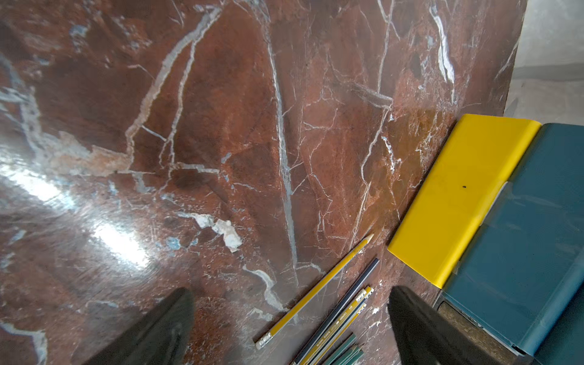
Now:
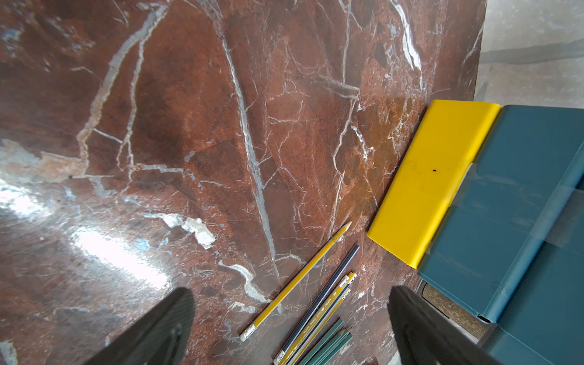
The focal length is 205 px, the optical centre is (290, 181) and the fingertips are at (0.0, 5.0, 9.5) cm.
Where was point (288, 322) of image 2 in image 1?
[303, 333]
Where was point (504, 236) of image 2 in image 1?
[544, 262]
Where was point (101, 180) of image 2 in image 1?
[143, 177]
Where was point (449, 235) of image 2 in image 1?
[480, 256]
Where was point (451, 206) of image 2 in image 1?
[482, 226]
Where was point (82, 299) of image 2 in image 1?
[112, 294]
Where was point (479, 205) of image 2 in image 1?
[515, 227]
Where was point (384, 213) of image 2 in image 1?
[407, 228]
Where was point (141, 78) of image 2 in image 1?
[190, 78]
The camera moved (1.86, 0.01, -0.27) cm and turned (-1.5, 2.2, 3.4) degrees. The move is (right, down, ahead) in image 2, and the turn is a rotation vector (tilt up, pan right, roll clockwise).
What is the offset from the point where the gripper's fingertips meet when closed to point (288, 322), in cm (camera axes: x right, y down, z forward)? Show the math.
Match in image 1: (303, 333)
Lens distortion: small, but non-square pixels can throw off triangulation
Depth ≈ 27.1 cm
Right of the camera ≈ -0.3 cm
Down from the camera ≈ 17.5 cm
Offset = (right, down, depth) - fingertips = (-0.3, 17.5, 27.1) - (0.0, 5.0, 9.5) = (-0.3, 12.5, 17.6) cm
Would closing now pinch that exact spot? no
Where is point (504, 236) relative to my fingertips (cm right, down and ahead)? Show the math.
Match in image 1: (544, 262)
Lens distortion: small
Without the rotation = (544, 262) rotated by (1.5, -2.2, -3.4) degrees = (527, 238)
Shift in x = 527 - 504 = 23 px
Pixels from centre = 527 - 290 = 237 px
Depth = (focal length * move right - pixels from centre * move ahead) / shift = (205 * 1.86 - 237 * (-0.27)) / 23 = (381.3 - (-63.99)) / 23 = 445.29 / 23 = 19.4 cm
Right of the camera ≈ 20.3 cm
Down from the camera ≈ 4.8 cm
Offset = (right, down, depth) - fingertips = (20.3, 4.8, 19.4) - (0.0, 5.0, 9.5) = (20.3, -0.2, 9.9) cm
Would closing now pinch that exact spot? no
